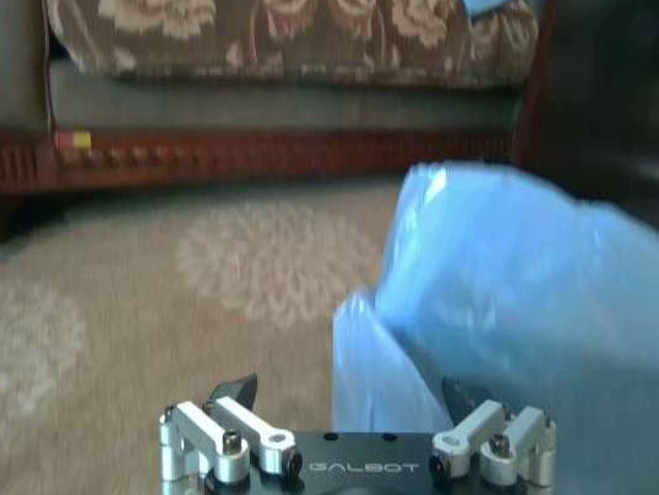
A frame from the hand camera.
Question: Is the distance from the camera to the spot at (401, 125) greater than the distance to the spot at (219, 262)? Answer yes or no.
Answer: Yes

Question: Please verify whether the lens is less than 32 centimeters from the spot at (132, 117). Answer yes or no.
Answer: No

Question: What is the distance between the camera and the spot at (271, 63)?
Answer: It's roughly 82.0 centimeters from the lens.

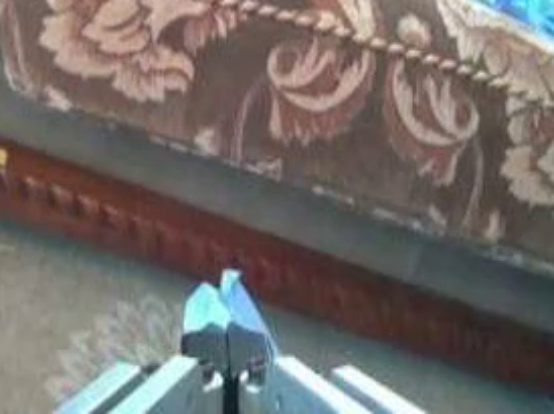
Question: Is the distance from the camera to the spot at (379, 23) greater than the distance to the spot at (496, 1)? Answer yes or no.
Answer: No

Question: Please verify whether the lens is less than 200 centimeters from the spot at (178, 47). Answer yes or no.
Answer: Yes

Question: What is the distance between the camera and the spot at (102, 134)?
Answer: It's roughly 89.8 centimeters from the lens.

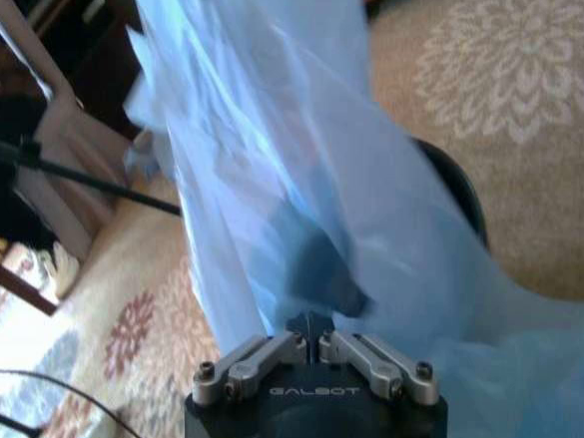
Question: Is the distance from the camera to the spot at (379, 47) greater than the distance to the spot at (20, 394)? Answer yes or no.
Answer: No

Question: Please verify whether the lens is less than 29 centimeters from the spot at (557, 71). Answer yes or no.
Answer: No

Question: What is the distance between the camera and the spot at (177, 360)?
Answer: It's roughly 75.6 centimeters from the lens.

